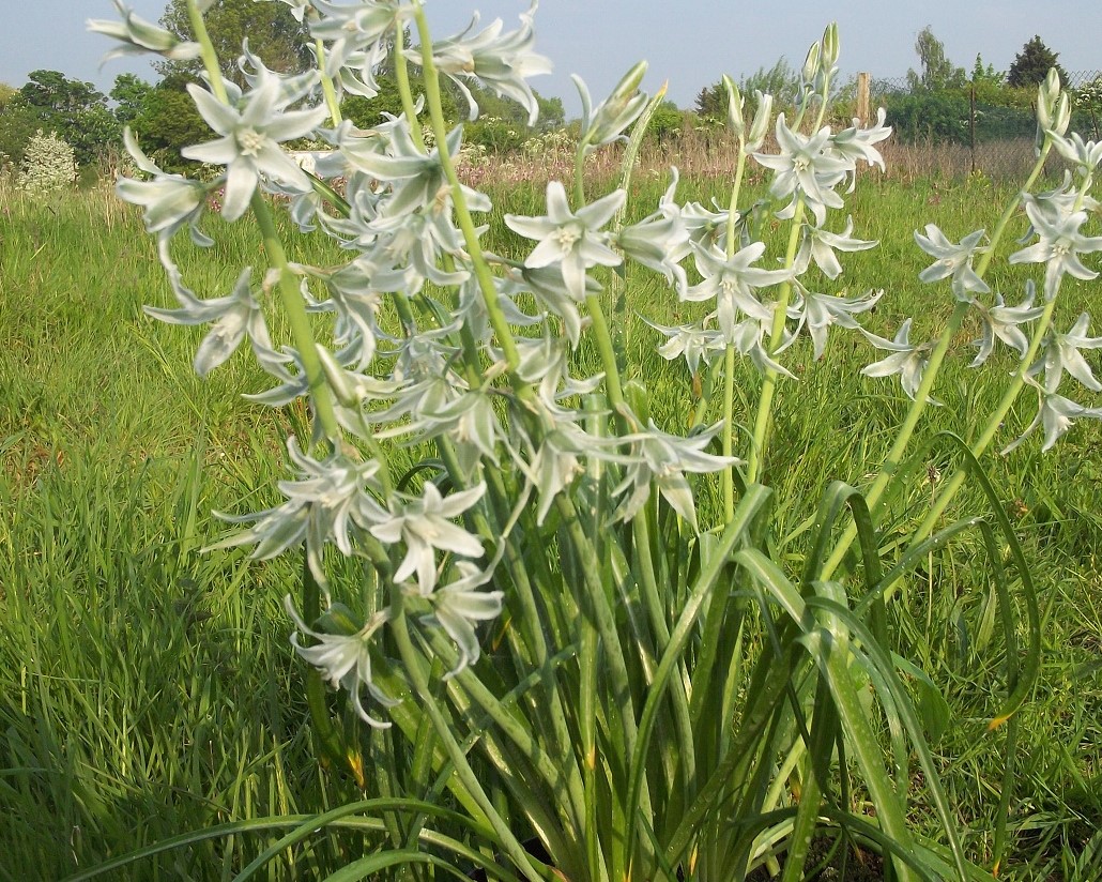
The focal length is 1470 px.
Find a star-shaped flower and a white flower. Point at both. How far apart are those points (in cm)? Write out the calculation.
Star-shaped flower: pixel (253, 140), depth ≈ 52.6 cm
White flower: pixel (314, 510), depth ≈ 53.7 cm
Offset in the image plane ≈ 13.4 cm
Depth offset = 53.7 - 52.6 = 1.1 cm
Straight-line distance = √(offset in the image plane² + depth offset²) = √(13.4² + 1.1²) = 13.4 cm
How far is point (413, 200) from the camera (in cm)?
53.3
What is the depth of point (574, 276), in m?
0.53
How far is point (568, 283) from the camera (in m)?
0.53
